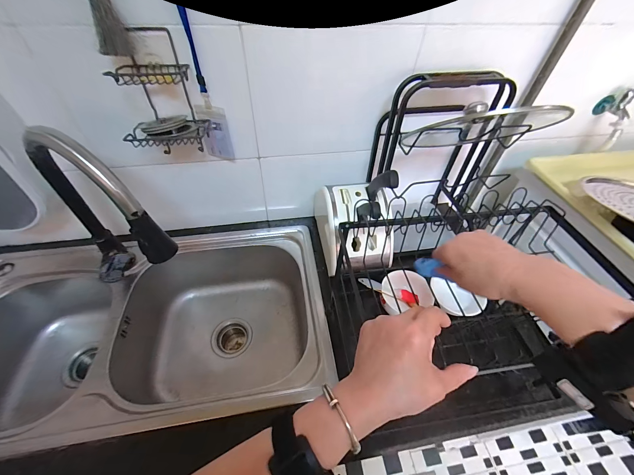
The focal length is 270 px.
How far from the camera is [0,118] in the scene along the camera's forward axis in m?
0.50

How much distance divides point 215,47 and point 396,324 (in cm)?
52.8

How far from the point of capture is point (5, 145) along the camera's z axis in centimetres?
50.2

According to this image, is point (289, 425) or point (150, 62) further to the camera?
point (150, 62)

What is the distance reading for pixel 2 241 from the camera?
692 mm

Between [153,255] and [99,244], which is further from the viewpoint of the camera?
[99,244]

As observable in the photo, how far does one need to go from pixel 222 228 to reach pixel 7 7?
53.3 cm

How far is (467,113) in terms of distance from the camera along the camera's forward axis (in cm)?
49.9

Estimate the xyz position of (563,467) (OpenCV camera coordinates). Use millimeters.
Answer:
(971, 908, 1081)

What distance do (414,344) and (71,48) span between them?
70.5 centimetres

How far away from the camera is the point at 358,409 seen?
0.24 meters

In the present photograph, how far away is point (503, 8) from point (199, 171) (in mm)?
816

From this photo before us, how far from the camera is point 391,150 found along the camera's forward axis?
59.2 cm

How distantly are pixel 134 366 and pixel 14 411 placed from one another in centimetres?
28.3

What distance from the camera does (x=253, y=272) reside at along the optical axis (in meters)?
0.84

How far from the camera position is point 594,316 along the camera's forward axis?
0.21 metres

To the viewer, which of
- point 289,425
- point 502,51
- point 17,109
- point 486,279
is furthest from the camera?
point 502,51

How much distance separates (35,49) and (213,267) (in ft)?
1.79

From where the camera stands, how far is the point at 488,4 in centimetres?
62.7

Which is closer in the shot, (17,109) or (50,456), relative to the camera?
(50,456)

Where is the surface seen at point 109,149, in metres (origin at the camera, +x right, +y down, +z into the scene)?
(-0.415, -0.176, 0.549)

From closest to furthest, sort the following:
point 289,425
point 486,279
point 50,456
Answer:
1. point 289,425
2. point 486,279
3. point 50,456

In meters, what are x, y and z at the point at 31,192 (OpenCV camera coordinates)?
(-0.571, -0.090, 0.548)
